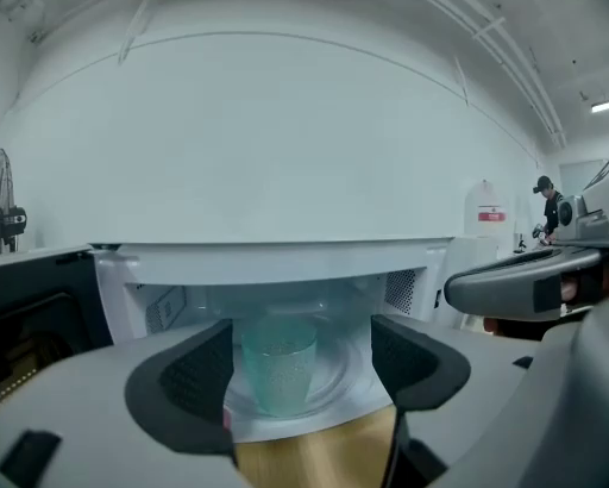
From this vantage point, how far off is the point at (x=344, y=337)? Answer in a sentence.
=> Looking through the camera, the point at (x=344, y=337) is about 31.2 cm away.
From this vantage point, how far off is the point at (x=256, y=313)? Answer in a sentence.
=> Looking through the camera, the point at (x=256, y=313) is about 38.3 cm away.
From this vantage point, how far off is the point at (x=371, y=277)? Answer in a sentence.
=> Looking through the camera, the point at (x=371, y=277) is about 27.0 cm away.
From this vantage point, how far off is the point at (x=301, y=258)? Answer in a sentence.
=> Looking through the camera, the point at (x=301, y=258) is about 12.9 cm away.
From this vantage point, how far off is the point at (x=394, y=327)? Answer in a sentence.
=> Looking through the camera, the point at (x=394, y=327) is about 7.0 cm away.
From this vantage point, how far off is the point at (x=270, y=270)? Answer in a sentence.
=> Looking through the camera, the point at (x=270, y=270) is about 12.4 cm away.
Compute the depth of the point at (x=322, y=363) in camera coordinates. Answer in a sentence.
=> In this image, the depth of the point at (x=322, y=363) is roughly 25.1 cm.
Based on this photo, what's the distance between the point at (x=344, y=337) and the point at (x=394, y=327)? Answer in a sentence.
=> The Euclidean distance from the point at (x=344, y=337) to the point at (x=394, y=327) measures 28.1 cm.
